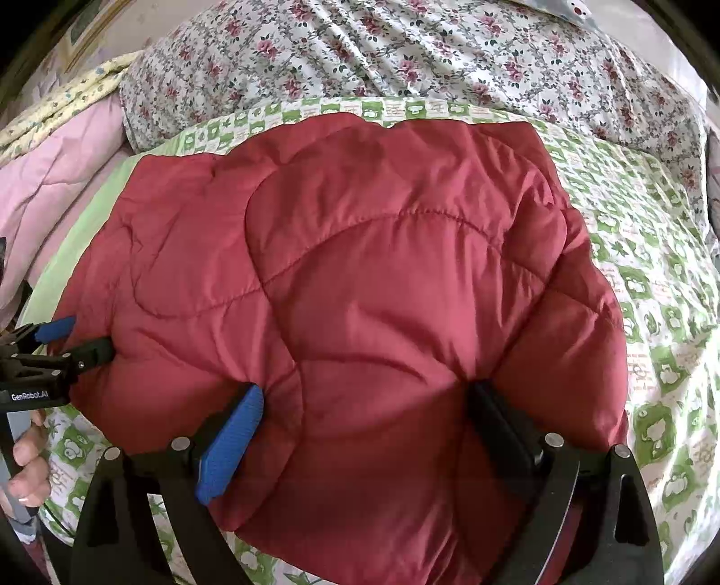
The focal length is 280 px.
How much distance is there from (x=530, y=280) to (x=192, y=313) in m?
0.150

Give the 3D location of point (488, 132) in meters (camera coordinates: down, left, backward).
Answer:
(-0.130, -0.092, -0.161)

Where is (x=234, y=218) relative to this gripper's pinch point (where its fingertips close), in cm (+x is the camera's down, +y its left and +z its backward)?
(-8.5, 7.1, -0.3)

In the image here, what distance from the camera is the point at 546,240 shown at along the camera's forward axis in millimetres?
114

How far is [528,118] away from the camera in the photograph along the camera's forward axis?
1.195ft

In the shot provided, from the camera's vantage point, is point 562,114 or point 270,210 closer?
point 270,210

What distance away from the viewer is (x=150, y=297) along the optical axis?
0.351ft

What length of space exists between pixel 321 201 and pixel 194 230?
7.4 cm

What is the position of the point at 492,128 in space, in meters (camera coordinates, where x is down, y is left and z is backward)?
(-0.138, -0.098, -0.163)

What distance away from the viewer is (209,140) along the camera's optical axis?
1.530 ft

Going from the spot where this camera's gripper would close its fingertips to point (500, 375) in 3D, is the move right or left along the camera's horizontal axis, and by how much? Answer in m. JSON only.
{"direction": "right", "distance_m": 0.055}

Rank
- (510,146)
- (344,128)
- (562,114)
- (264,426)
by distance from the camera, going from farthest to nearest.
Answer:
(562,114) > (344,128) > (510,146) > (264,426)

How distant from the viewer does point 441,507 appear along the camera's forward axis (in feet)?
0.250

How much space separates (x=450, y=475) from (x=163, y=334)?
0.135 meters

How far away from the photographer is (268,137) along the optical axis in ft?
0.628

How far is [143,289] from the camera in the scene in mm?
110

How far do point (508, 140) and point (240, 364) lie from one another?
219 mm

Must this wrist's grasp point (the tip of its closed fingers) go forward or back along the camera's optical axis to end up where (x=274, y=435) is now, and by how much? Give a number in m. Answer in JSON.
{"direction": "back", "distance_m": 0.033}

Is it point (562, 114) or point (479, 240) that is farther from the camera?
point (562, 114)

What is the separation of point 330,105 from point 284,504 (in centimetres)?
56.6

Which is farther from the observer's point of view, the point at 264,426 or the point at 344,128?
the point at 344,128

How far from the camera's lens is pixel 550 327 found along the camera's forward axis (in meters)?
0.096

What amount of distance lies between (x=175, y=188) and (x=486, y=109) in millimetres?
499

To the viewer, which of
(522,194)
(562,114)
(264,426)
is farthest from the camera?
(562,114)

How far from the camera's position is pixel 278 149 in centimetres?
17.8

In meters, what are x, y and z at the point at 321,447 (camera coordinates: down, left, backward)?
(0.051, 0.016, -0.092)

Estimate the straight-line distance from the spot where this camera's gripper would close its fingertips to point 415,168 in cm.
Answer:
11.4
